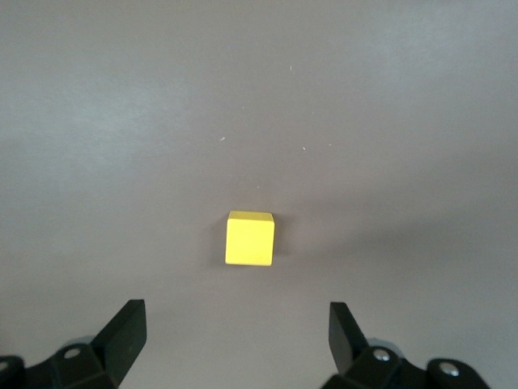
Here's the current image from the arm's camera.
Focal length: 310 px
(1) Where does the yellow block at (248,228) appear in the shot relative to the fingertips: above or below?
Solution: above
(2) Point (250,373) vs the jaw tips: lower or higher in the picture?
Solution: lower
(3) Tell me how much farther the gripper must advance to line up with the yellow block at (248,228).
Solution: 0.165 meters
